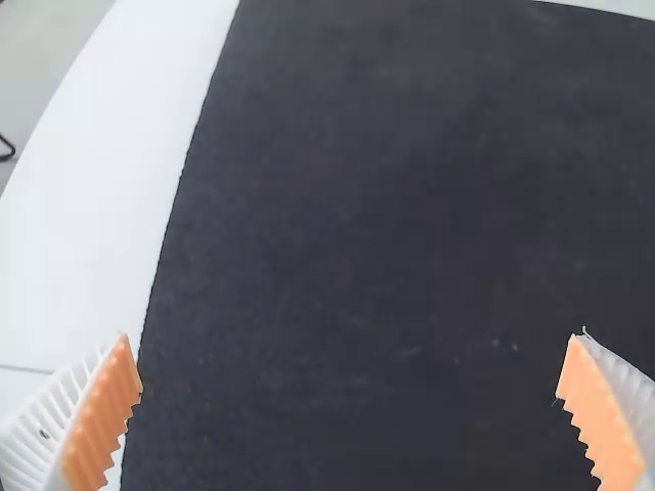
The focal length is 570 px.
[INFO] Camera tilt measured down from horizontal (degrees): 51
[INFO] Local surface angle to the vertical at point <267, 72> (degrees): 90
